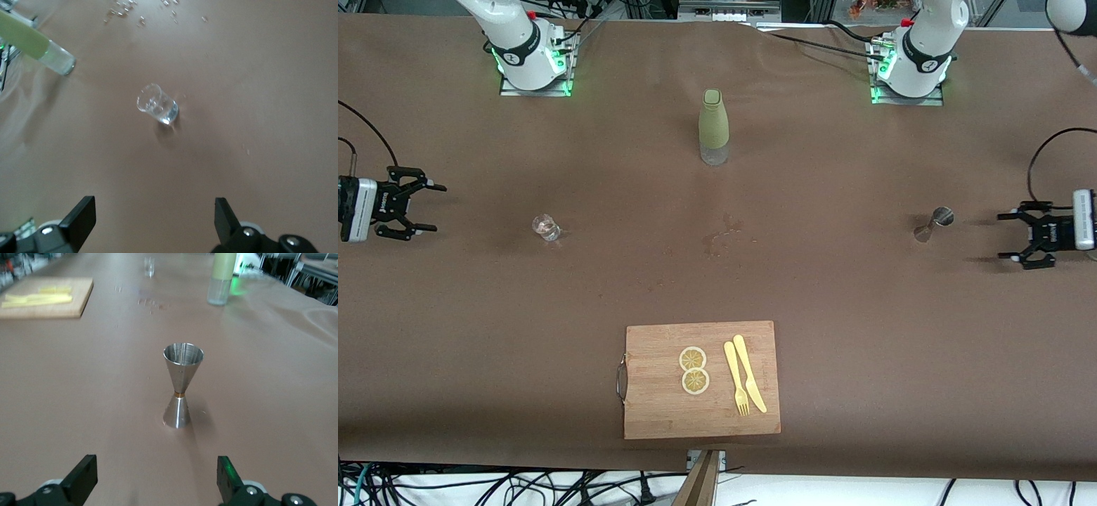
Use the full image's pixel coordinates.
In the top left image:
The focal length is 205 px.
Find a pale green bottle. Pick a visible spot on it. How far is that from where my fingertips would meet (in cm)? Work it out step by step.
Where the fingertips would meet: at (157, 201), depth ~ 16.4 cm
Pale green bottle: at (37, 44), depth ~ 54.0 cm
Forward = object depth - fingertip depth = 54.0 - 16.4 = 37.6 cm
Right of the fingertips ~ -34.4 cm
Down from the fingertips ~ -28.1 cm
Total distance = sqrt(forward**2 + right**2 + down**2) = sqrt(37.6**2 + (-34.4)**2 + (-28.1)**2) = 58.2 cm
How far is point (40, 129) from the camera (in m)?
0.596
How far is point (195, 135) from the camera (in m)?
0.325
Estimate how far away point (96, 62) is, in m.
0.563
